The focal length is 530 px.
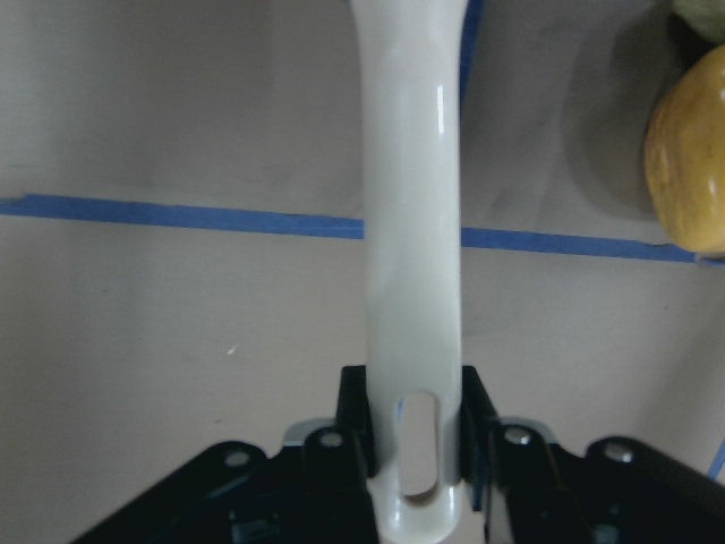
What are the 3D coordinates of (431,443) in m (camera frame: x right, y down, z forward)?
(0.018, 0.052, 0.158)

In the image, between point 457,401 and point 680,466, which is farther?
point 457,401

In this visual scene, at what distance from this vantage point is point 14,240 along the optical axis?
22.4 cm

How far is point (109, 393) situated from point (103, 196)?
99mm

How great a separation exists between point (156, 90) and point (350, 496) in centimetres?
18.3

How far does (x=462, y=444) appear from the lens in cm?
13.8

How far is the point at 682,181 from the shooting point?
22.5cm

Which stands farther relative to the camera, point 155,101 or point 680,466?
point 155,101

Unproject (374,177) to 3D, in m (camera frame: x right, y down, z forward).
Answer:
(0.001, -0.023, 0.130)

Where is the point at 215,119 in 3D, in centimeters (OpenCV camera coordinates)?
(-6.5, -6.2, 21.9)

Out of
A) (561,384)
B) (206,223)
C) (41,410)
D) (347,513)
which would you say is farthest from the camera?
(561,384)

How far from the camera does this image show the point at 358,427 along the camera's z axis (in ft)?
0.406

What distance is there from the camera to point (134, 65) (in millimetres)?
207

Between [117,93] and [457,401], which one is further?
[117,93]

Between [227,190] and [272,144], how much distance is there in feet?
0.093

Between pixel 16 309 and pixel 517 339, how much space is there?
24.4 cm

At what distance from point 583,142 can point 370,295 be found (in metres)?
0.169

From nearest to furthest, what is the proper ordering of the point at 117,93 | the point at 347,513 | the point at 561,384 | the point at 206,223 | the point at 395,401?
the point at 347,513, the point at 395,401, the point at 117,93, the point at 206,223, the point at 561,384

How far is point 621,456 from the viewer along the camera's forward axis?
0.342 feet

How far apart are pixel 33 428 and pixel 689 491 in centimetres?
28.0

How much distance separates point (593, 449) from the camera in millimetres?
108

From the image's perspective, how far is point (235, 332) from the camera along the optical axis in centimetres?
25.8

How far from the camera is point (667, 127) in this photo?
0.741ft
